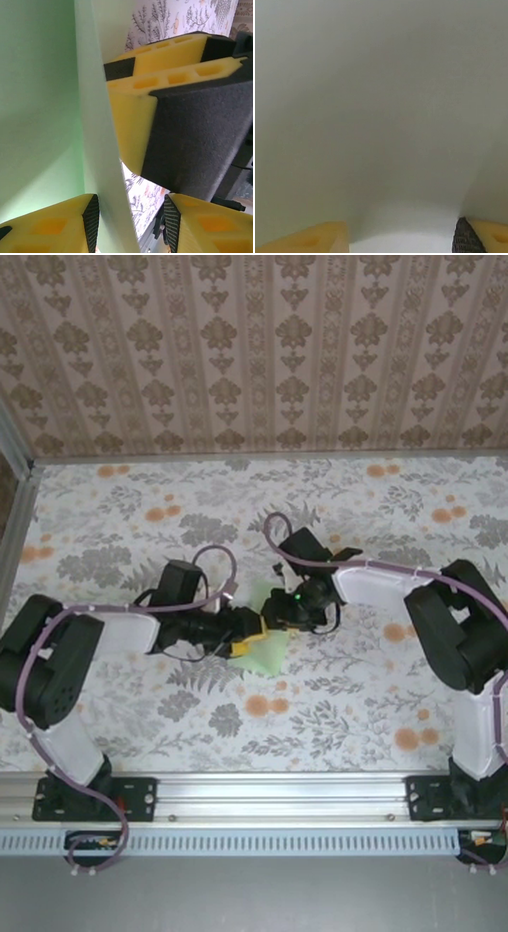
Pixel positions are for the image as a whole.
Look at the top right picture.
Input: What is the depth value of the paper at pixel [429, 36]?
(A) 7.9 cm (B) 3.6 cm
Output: A
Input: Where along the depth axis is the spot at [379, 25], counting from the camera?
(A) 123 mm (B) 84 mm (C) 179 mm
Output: B
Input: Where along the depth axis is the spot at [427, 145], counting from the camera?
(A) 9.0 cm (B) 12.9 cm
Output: A
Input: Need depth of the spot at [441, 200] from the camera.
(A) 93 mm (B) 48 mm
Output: A
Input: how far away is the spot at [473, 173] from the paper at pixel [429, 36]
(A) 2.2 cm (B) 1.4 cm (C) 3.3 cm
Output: C
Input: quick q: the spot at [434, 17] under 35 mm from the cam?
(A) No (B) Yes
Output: A
